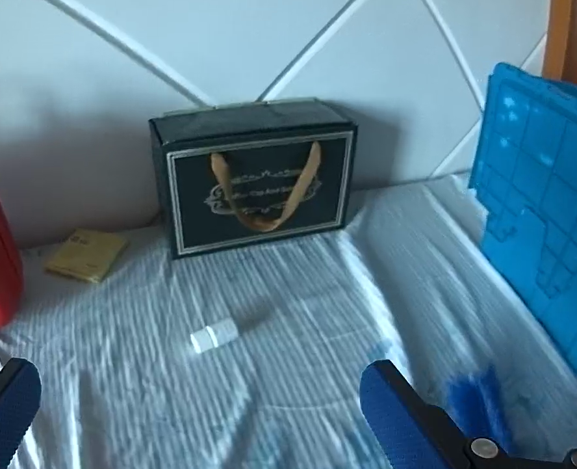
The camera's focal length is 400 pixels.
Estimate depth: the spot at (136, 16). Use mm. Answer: 465 mm
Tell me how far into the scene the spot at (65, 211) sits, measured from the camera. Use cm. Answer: 57.6 cm
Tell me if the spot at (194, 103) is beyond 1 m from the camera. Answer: No
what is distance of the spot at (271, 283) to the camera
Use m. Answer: 0.545 m
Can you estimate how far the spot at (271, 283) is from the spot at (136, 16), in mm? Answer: 415 mm
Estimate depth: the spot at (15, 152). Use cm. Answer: 48.9 cm
